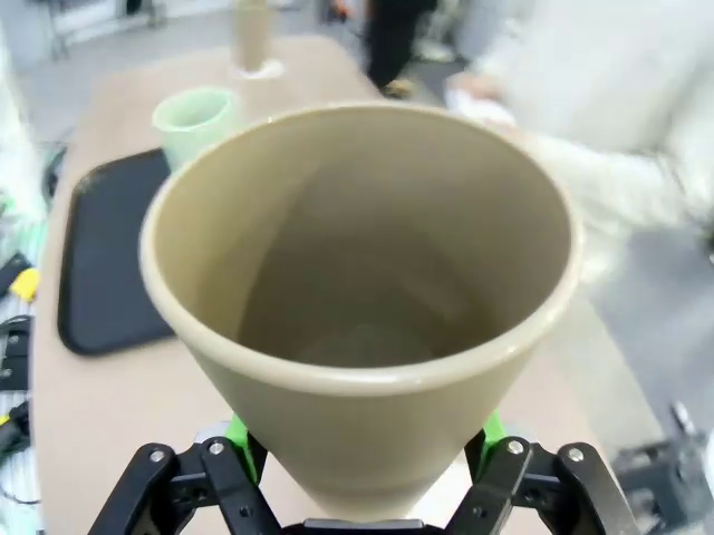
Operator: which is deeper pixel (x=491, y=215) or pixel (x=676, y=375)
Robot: Of pixel (x=491, y=215) and pixel (x=676, y=375), the one sitting further away is pixel (x=676, y=375).
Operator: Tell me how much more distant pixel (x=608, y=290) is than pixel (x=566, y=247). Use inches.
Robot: Along the depth axis, pixel (x=608, y=290) lies beyond pixel (x=566, y=247) by 63.3 inches.
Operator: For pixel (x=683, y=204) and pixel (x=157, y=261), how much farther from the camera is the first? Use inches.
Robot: Compared with pixel (x=157, y=261), pixel (x=683, y=204) is farther from the lens by 14.1 inches.
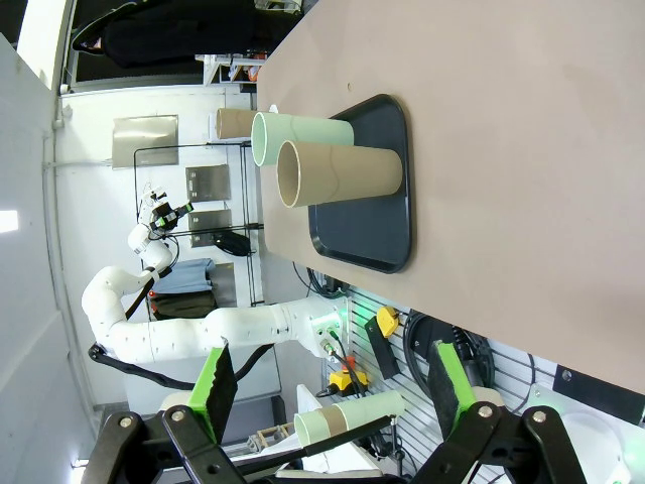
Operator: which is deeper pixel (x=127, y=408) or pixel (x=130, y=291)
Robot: Of pixel (x=127, y=408) and pixel (x=130, y=291), the one sitting further away is pixel (x=127, y=408).
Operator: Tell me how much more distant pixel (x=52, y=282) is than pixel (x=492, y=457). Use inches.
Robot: Along the depth axis, pixel (x=52, y=282) lies beyond pixel (x=492, y=457) by 131.4 inches.
